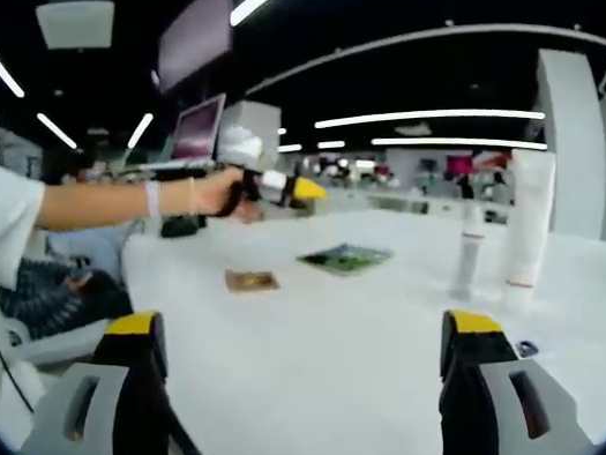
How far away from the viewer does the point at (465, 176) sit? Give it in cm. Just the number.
402.4
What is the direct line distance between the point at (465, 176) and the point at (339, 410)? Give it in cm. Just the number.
517.3
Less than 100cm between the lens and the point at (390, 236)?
Yes.
